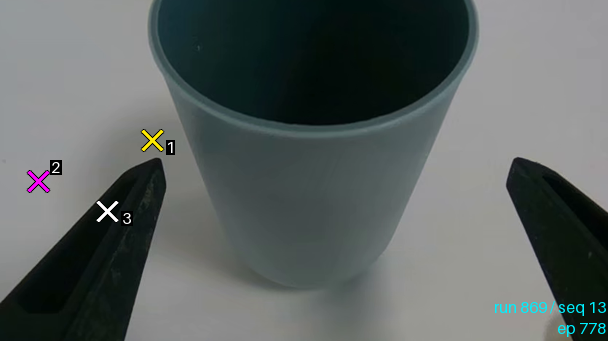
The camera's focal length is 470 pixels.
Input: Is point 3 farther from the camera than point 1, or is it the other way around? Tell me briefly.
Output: Between point 3 and point 1, the object deeper in the scene is point 1.
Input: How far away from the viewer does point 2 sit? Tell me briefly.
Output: Relative to the camera, point 2 sits at a depth of 208 mm.
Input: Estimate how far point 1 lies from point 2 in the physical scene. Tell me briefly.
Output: Point 2 and point 1 sit about 53 mm from each other.
